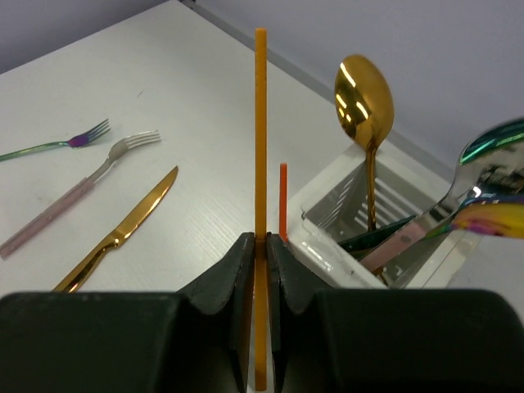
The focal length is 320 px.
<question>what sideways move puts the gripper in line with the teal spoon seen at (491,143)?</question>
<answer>Right by 4.4 inches.</answer>
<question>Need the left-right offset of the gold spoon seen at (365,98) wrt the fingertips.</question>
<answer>Right by 2.9 inches.</answer>
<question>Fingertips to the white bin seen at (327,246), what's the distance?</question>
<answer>Approx. 2.6 inches.</answer>
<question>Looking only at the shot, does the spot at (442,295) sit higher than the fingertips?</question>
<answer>No.</answer>
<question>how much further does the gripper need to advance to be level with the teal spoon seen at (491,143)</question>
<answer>Approx. 1.5 inches.</answer>
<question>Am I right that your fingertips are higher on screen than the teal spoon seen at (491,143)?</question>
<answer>No.</answer>
